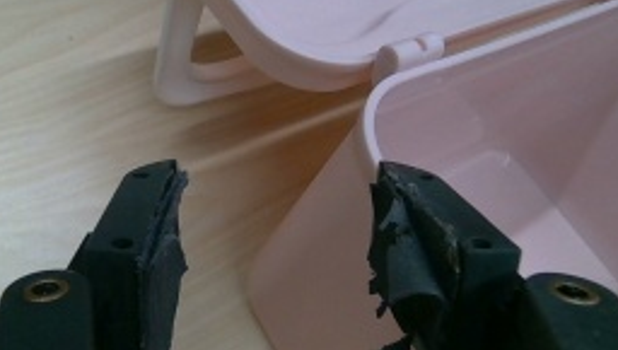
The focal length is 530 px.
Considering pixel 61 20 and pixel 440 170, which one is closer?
pixel 61 20

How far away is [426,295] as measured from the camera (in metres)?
0.083

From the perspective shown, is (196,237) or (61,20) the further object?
(61,20)

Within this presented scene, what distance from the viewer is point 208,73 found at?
0.246m

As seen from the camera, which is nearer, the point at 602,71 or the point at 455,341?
the point at 455,341

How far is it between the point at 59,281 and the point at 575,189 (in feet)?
1.055

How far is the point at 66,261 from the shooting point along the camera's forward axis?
212 mm

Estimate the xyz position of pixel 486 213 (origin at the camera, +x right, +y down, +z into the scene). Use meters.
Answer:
(0.100, 0.022, 0.319)

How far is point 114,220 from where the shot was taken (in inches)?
3.13

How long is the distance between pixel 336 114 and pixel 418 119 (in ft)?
0.373

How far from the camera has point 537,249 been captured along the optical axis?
0.320 meters

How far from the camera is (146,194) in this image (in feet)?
0.289

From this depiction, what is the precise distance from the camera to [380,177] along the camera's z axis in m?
0.112

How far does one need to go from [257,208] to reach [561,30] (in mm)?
148

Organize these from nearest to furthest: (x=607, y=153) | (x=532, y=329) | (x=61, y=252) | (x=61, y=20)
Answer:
(x=532, y=329) < (x=61, y=252) < (x=61, y=20) < (x=607, y=153)

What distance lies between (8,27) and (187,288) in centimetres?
16.8

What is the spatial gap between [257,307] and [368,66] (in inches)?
4.72

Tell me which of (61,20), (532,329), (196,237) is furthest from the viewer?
(61,20)

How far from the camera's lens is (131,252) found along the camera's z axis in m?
0.072

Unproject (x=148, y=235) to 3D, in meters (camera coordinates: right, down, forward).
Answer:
(-0.025, 0.009, 0.078)

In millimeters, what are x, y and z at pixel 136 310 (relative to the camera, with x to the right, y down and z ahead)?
(-25, 20, 73)

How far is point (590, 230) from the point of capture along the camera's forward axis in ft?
1.086

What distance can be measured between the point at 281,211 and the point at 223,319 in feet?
0.212
